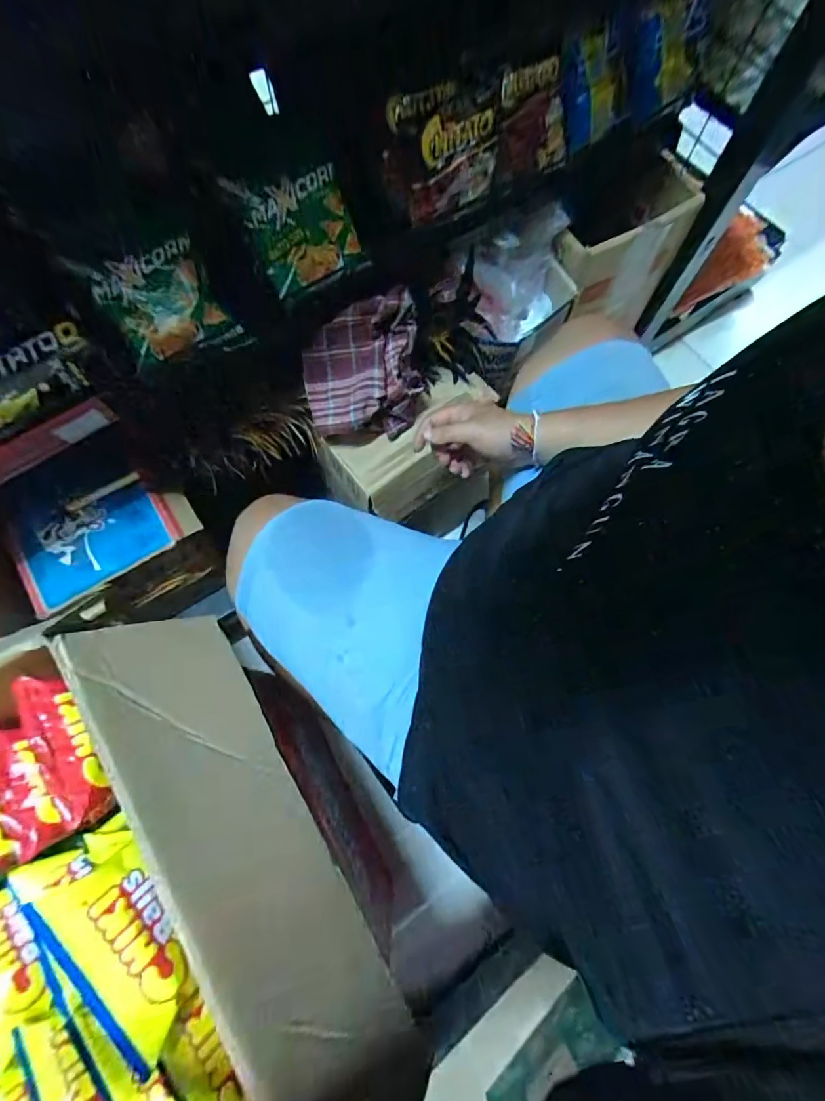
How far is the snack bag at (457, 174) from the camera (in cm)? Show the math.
Opposite edges: (441, 113), (441, 218)
Actual size ≈ 11.4 cm
Size in the image = 218 - 113 = 105 px
Focal length ≈ 470 px
Distance from the camera = focal length * actual size / size in the image = 470 * 11.4 / 105 = 51.0 cm
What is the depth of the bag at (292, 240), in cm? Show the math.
Opposite edges: (229, 178), (284, 301)
Actual size ≈ 14.6 cm
Size in the image = sqrt((284 - 229)^2 + (301 - 178)^2) = 135 px
Distance from the camera = focal length * actual size / size in the image = 470 * 14.6 / 135 = 50.8 cm
